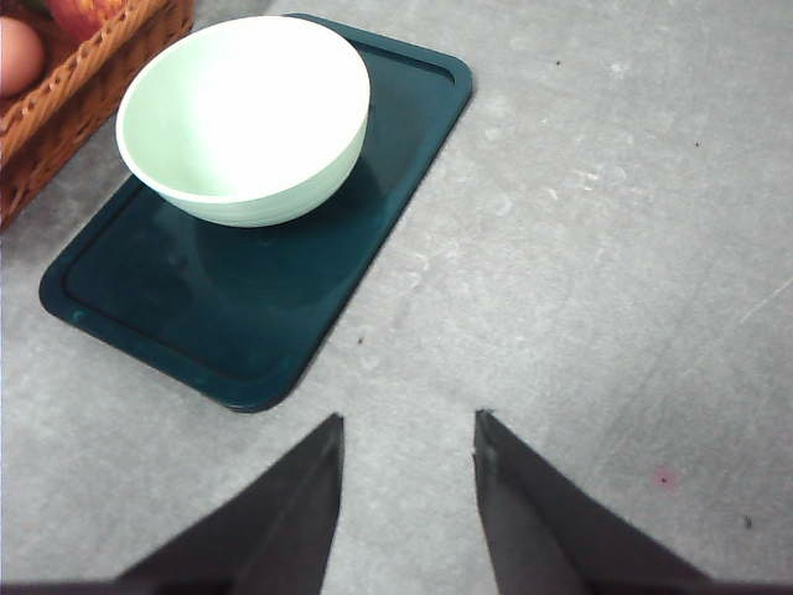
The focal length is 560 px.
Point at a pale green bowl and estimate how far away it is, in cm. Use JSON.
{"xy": [240, 123], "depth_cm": 34.4}
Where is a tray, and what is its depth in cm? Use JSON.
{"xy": [229, 309], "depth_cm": 30.3}
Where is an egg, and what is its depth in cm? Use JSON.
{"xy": [20, 42], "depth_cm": 36.3}
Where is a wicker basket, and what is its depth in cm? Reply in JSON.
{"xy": [53, 118], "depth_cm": 33.3}
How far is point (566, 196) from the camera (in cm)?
33.1
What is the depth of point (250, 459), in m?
0.269
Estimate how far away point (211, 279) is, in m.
0.313
